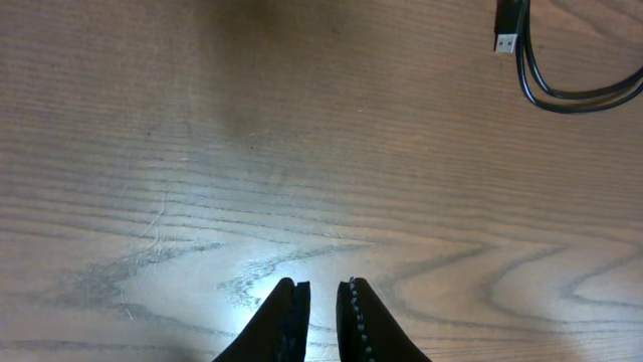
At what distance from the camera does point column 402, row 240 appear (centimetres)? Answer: Roughly 25.5 centimetres
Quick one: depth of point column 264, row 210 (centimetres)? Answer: Roughly 22.5 centimetres
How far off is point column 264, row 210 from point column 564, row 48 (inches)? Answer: Roughly 10.4 inches
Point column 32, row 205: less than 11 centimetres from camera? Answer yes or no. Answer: No
